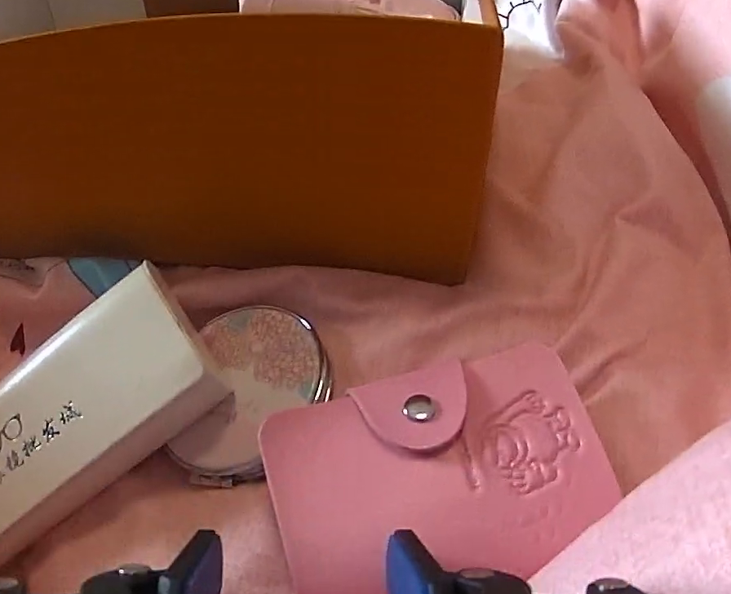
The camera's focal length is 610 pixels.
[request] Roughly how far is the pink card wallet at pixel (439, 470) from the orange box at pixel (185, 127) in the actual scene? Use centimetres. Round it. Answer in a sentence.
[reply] The direct distance between the pink card wallet at pixel (439, 470) and the orange box at pixel (185, 127) works out to 15 centimetres.
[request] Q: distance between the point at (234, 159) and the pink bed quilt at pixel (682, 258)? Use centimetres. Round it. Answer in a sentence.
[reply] In the real scene, the point at (234, 159) and the pink bed quilt at pixel (682, 258) are separated by 18 centimetres, point to point.
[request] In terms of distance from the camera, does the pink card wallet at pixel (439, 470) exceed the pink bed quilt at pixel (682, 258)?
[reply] nope
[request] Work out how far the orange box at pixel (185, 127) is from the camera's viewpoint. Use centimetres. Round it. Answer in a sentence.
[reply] The orange box at pixel (185, 127) appears at a camera distance of 21 centimetres.
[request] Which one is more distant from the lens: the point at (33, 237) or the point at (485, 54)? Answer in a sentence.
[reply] Between the point at (33, 237) and the point at (485, 54), the object deeper in the scene is the point at (33, 237).
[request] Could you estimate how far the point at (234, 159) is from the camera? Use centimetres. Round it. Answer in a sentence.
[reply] In camera coordinates, the point at (234, 159) has a depth of 22 centimetres.
